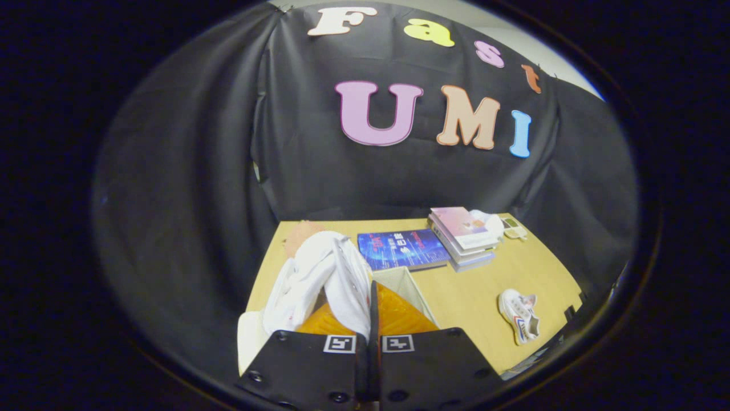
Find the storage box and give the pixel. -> (x=409, y=280)
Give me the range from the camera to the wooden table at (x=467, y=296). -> 41.2 cm
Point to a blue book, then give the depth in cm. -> (x=402, y=248), 53.9 cm
